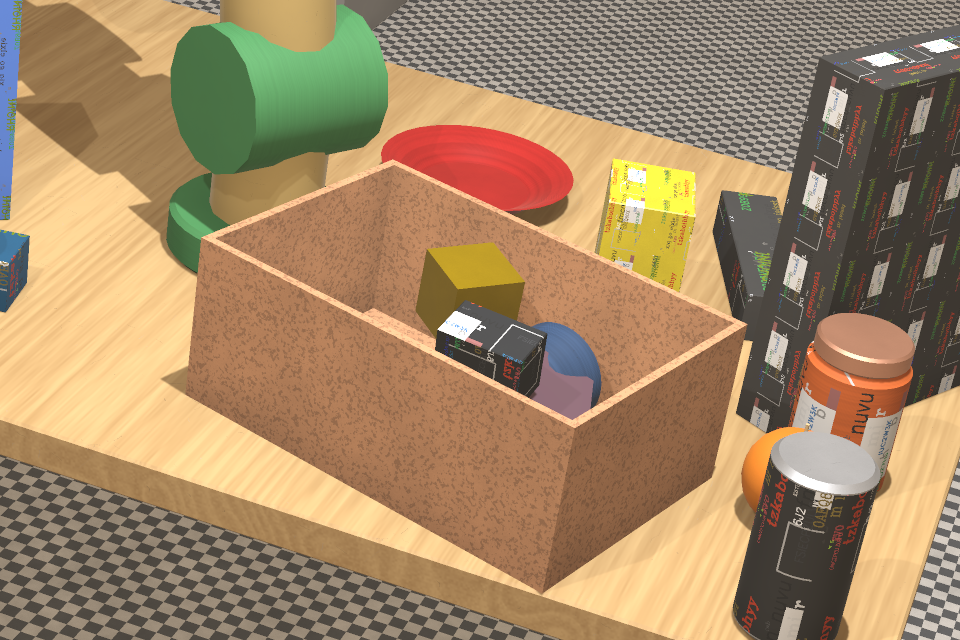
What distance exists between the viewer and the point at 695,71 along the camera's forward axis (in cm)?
407.2

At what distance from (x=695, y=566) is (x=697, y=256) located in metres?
0.446

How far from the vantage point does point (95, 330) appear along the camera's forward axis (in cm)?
161.7

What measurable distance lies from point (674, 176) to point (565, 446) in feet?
1.254

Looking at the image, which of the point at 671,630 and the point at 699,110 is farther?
the point at 699,110

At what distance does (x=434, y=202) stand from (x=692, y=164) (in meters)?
0.449

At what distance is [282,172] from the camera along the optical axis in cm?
168.5

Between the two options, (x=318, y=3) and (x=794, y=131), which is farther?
(x=794, y=131)

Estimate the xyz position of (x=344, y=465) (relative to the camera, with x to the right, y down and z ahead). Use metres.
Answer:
(-0.087, 0.094, 1.489)

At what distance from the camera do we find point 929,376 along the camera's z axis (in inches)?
66.80

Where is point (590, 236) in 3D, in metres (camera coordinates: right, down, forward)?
(0.089, -0.067, 1.866)

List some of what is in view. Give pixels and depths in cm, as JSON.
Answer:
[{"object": "jar", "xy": [856, 383], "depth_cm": 151.6}, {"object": "plate", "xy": [484, 164], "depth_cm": 194.6}]

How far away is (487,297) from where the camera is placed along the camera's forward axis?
4.997 ft

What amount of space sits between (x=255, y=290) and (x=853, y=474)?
0.402 m

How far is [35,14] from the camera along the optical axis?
209.6 cm

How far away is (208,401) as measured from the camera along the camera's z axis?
1.548 m

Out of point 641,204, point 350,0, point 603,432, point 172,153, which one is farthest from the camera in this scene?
point 350,0

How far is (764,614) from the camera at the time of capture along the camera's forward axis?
1.394m
